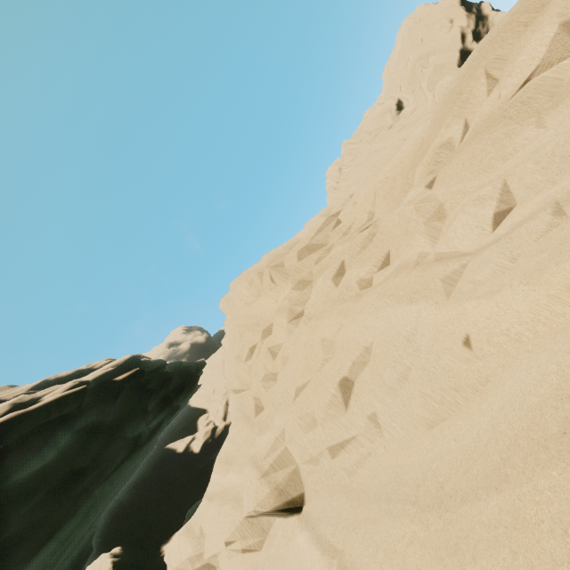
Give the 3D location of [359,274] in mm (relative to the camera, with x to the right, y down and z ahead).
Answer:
(886, -122, 3396)

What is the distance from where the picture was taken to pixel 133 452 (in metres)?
13.5

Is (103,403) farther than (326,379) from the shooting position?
Yes

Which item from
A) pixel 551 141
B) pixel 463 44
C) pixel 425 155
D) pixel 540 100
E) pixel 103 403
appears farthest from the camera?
pixel 463 44

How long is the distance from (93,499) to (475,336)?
17292 millimetres

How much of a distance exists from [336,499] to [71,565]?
92.5ft

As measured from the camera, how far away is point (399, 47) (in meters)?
45.4

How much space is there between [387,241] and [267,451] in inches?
111

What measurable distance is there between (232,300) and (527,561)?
5.35 m

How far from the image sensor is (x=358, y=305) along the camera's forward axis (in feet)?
10.3

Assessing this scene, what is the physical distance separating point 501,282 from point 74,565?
1199 inches

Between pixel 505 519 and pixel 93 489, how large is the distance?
16405 mm

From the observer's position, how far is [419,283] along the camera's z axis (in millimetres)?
2545

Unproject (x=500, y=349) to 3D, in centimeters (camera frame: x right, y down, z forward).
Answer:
(144, 43, 190)

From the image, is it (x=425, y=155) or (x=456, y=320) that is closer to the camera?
(x=456, y=320)

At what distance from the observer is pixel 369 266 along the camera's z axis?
337cm

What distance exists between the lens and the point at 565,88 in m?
2.23

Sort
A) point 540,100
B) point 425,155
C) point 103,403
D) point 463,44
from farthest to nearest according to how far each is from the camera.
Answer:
point 463,44, point 103,403, point 425,155, point 540,100

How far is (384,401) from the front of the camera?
8.29 feet

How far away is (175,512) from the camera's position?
42000 millimetres

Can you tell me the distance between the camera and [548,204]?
195 cm

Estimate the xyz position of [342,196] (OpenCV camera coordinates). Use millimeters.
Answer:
(10179, -15702, 50500)

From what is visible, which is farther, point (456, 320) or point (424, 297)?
point (424, 297)
